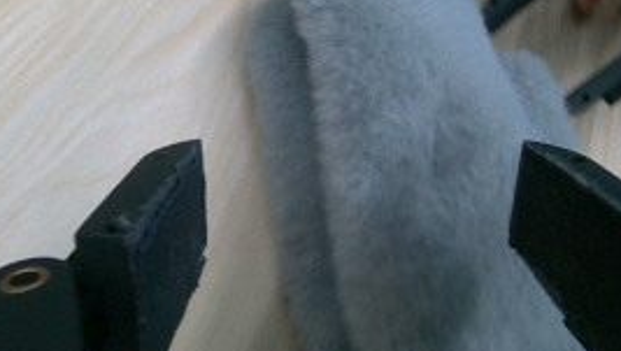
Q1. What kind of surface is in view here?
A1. A pale, wood-grained surface

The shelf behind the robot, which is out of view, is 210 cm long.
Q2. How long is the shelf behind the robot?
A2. 210 cm

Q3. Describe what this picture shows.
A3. A fuzzy grey piece of fabric, seemingly folded, lies on a pale wood-grained surface between two black gripper jaws.

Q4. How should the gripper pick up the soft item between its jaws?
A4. Close the jaws gently around the folded fabric and lift slowly so that it doesn't slip.

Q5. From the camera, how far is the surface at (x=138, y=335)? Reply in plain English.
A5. It's 7.2 centimetres away.

